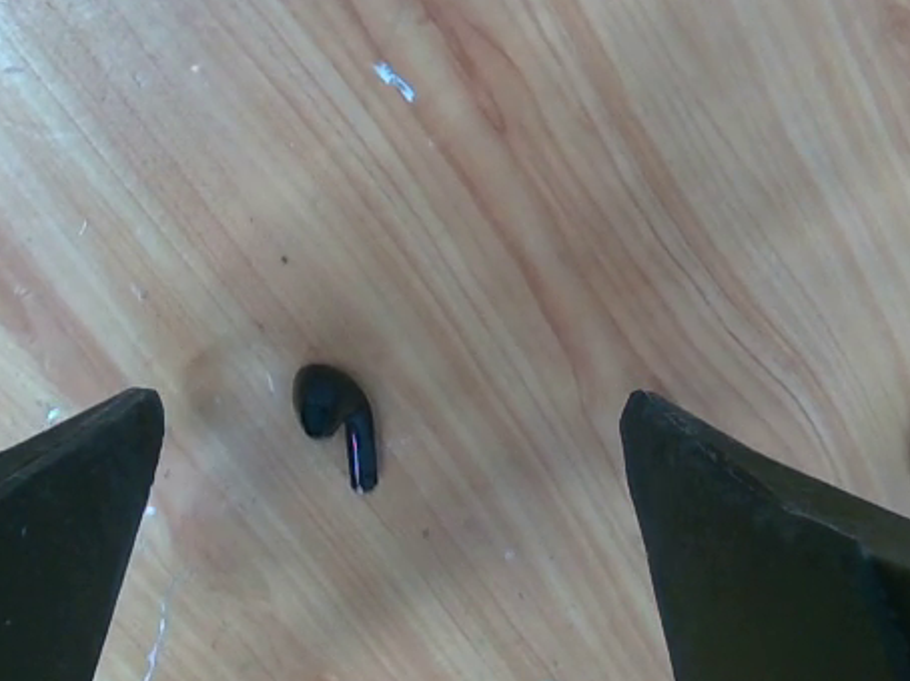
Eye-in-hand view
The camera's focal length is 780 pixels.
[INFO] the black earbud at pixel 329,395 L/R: Left.
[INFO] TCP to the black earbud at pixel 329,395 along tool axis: 0.5 centimetres.
